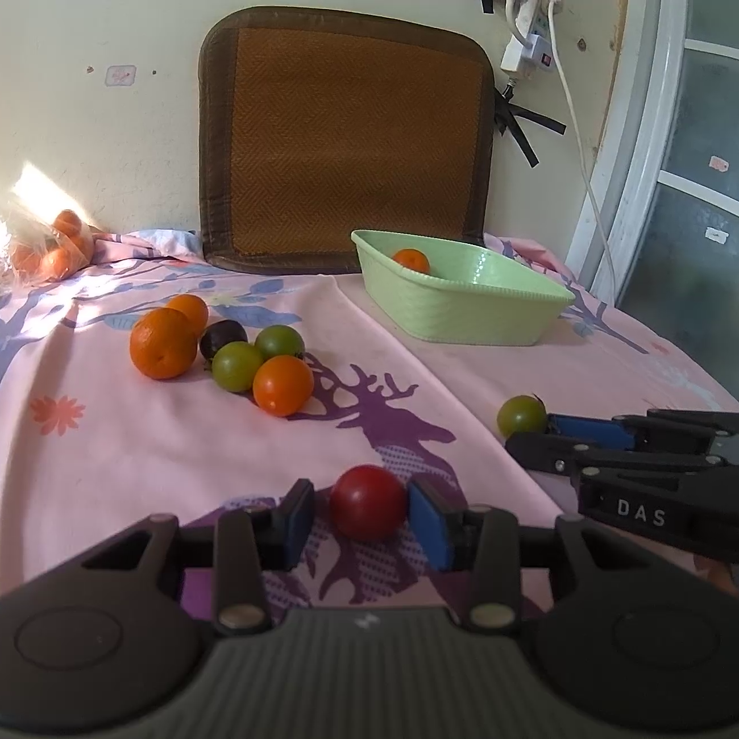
What's the actual width across the orange tomato at pixel (282, 386) (cm)? Answer: My estimate is 2.9 centimetres.
Which sits further from the lens, the red tomato at pixel (367, 506) or the orange tomato at pixel (282, 386)? Answer: I'd go with the orange tomato.
